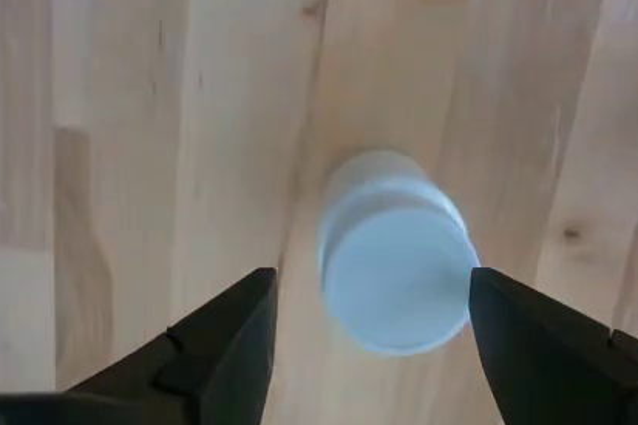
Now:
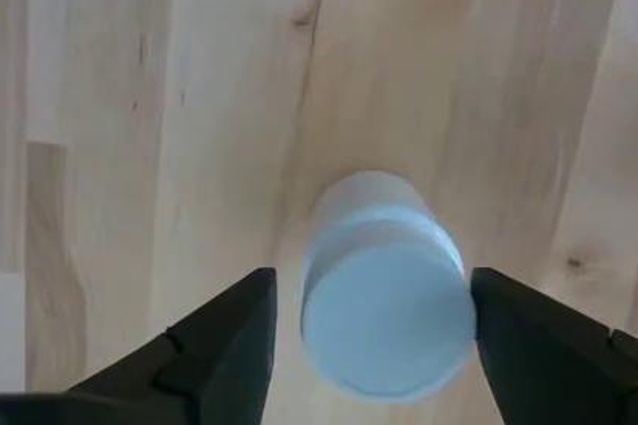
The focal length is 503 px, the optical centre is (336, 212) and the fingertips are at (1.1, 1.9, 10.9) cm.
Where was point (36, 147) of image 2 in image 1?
[62, 133]
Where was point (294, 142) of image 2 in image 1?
[306, 124]
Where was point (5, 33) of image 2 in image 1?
[31, 22]
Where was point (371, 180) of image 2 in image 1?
[379, 159]
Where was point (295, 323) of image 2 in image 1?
[317, 285]
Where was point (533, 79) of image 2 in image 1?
[529, 63]
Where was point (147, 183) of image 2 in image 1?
[168, 164]
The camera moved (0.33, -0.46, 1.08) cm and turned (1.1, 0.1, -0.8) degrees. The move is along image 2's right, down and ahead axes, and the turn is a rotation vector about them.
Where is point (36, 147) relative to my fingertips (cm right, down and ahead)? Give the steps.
Same point in image 1: (62, 133)
Lens distortion: small
With the camera's turn undone = (62, 133) rotated by (-1.1, -0.1, 0.8) degrees = (63, 139)
Parallax in x = 63 - 36 = 27 px
Pixels from centre = 63 - 336 = -273 px
Depth = (focal length * move right - pixels from centre * move ahead) / parallax = (503 * 0.33 - (-273) * 1.08) / 27 = (165.99 - (-294.84)) / 27 = 460.83 / 27 = 17.1 cm
Right of the camera = (x - centre x) * depth / focal length = (36 - 336) * 17.1 / 503 = -10.2 cm
Down from the camera = (y - centre y) * depth / focal length = (147 - 212) * 17.1 / 503 = -2.2 cm
Offset = (right, down, depth) - fingertips = (-10.2, -2.2, 17.1) - (1.1, 1.9, 10.9) = (-11.3, -4.1, 6.2) cm
Between the fingers? no
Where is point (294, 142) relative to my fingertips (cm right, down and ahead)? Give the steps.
Same point in image 1: (306, 124)
Lens distortion: small, but the point shifts too little to triangulate reliably
Depth by eye: about 16.5 cm
Right of the camera = (x - centre x) * depth / focal length = (294 - 336) * 16.5 / 503 = -1.4 cm
Down from the camera = (y - centre y) * depth / focal length = (142 - 212) * 16.5 / 503 = -2.3 cm
Offset = (right, down, depth) - fingertips = (-1.4, -2.3, 16.5) - (1.1, 1.9, 10.9) = (-2.5, -4.2, 5.6) cm
Between the fingers? no
